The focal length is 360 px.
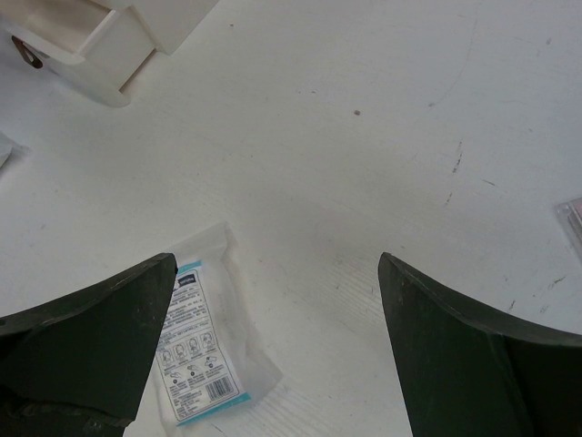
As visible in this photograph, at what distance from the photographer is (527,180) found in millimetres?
314

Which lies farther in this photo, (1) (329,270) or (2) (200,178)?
(2) (200,178)

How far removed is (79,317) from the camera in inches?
3.30

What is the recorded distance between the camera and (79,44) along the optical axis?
0.490 meters

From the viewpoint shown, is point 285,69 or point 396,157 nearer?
point 396,157

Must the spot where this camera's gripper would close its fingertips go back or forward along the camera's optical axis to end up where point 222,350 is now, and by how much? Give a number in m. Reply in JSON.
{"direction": "forward", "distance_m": 0.137}

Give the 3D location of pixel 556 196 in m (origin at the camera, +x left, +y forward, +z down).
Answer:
(-0.230, 0.305, -0.024)

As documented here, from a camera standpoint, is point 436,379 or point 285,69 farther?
point 285,69

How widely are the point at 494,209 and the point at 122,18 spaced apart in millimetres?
432

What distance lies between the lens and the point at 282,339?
0.316 m

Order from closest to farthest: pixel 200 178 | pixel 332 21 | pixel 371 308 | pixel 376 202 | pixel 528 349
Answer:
pixel 528 349
pixel 371 308
pixel 376 202
pixel 200 178
pixel 332 21

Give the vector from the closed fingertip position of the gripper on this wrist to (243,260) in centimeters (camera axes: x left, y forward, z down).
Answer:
(4.0, 19.6, 1.9)

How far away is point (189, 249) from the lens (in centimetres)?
36.1

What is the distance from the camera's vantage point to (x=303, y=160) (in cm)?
36.5

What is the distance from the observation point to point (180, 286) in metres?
0.304

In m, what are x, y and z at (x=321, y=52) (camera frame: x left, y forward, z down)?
(-0.034, 0.402, -0.194)

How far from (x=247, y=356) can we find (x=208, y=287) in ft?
0.219

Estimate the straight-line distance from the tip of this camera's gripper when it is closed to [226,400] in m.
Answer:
0.183

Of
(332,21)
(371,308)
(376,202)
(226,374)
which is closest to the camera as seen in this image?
(226,374)

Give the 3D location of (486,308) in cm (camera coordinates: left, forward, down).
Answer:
(-5.1, 9.2, 2.2)

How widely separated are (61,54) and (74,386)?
0.419 meters

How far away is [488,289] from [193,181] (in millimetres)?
302

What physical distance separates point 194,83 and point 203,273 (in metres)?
0.246

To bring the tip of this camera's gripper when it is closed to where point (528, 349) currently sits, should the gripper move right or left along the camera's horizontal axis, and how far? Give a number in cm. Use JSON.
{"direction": "right", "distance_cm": 4.5}

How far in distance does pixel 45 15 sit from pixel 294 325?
1.912 feet

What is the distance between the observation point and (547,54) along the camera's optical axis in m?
0.346

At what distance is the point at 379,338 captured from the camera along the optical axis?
0.300m
